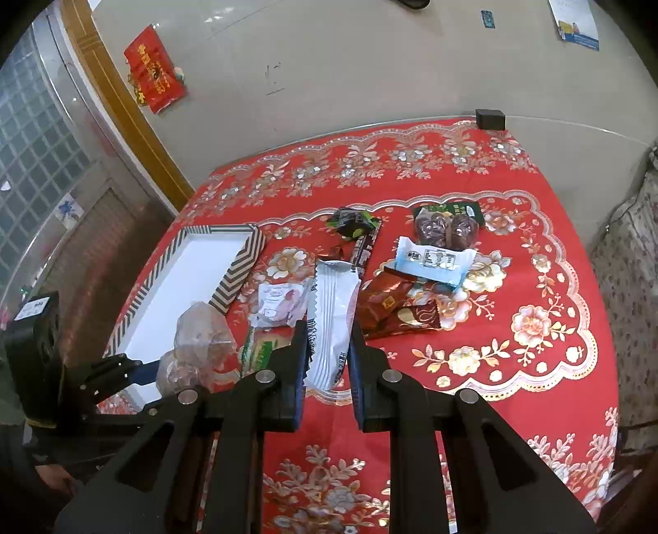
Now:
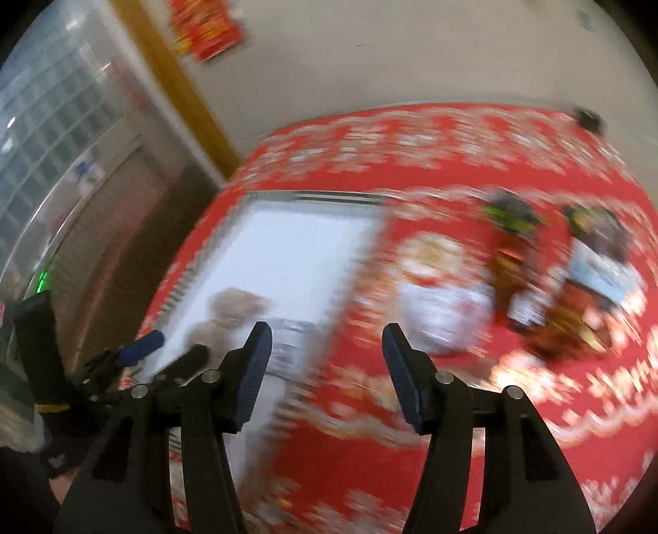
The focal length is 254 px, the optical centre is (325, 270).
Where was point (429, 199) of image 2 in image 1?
[297, 222]
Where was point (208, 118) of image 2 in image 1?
[164, 160]
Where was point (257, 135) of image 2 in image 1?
[204, 173]
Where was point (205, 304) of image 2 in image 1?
[154, 308]
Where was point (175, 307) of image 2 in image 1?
[135, 311]
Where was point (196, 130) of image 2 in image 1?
[155, 171]
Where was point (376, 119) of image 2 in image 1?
[288, 156]
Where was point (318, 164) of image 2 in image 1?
[236, 200]
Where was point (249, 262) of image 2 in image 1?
[182, 278]
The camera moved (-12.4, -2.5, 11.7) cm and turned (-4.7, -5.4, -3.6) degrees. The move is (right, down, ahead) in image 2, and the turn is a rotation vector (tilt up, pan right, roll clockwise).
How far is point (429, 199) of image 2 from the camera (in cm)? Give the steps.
Same point in image 1: (297, 222)
Lens distortion: too large to triangulate
Estimated depth ~ 27.6 cm
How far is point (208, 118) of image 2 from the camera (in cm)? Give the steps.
Same point in image 1: (164, 160)
Lens distortion: too large to triangulate
Estimated depth ~ 59.0 cm
